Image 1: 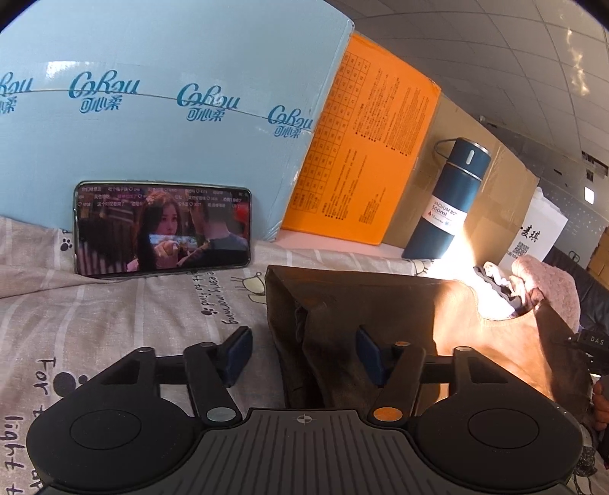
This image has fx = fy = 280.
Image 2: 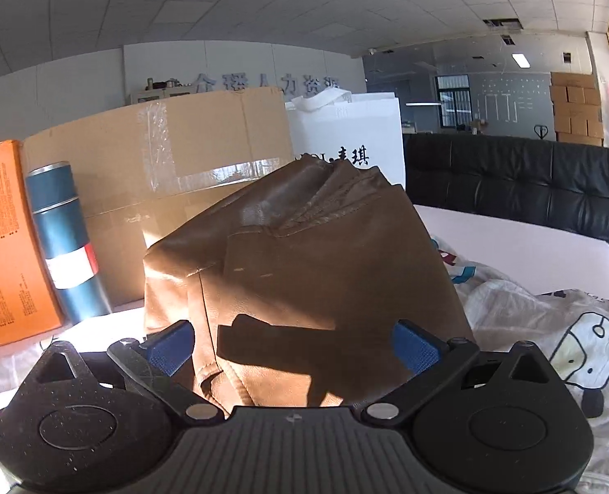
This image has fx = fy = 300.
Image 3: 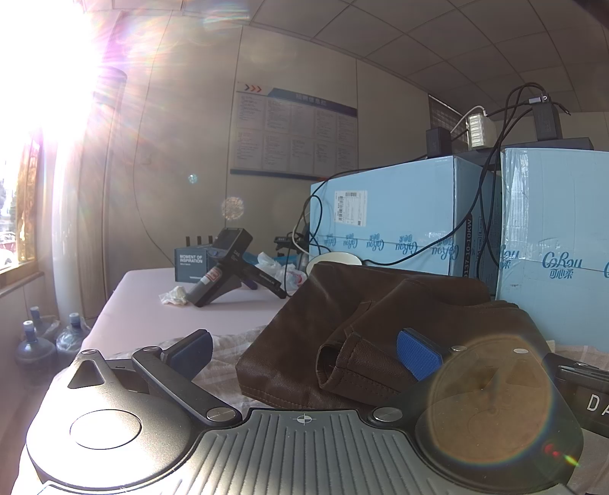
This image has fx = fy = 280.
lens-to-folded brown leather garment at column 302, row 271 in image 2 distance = 23 cm
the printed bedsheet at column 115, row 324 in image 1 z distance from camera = 14 cm
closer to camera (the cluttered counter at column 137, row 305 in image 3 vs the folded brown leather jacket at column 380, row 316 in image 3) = the folded brown leather jacket
